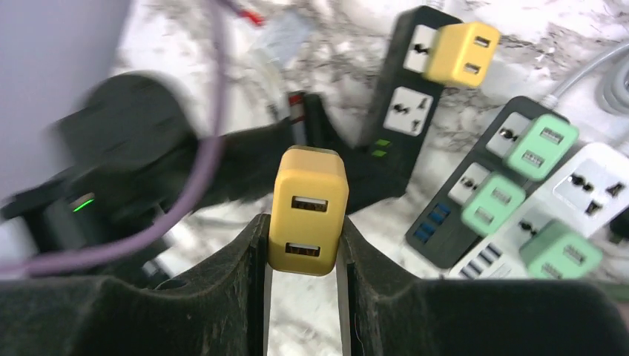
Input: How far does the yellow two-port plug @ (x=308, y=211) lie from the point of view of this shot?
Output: About 11.4cm.
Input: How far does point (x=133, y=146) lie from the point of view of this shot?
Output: About 16.3cm.
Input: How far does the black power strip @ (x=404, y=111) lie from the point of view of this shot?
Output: About 27.1cm.
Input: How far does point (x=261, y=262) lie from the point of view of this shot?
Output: About 11.8cm.
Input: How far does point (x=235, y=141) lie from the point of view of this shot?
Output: About 24.1cm.
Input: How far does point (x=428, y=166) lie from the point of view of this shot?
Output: About 31.4cm.
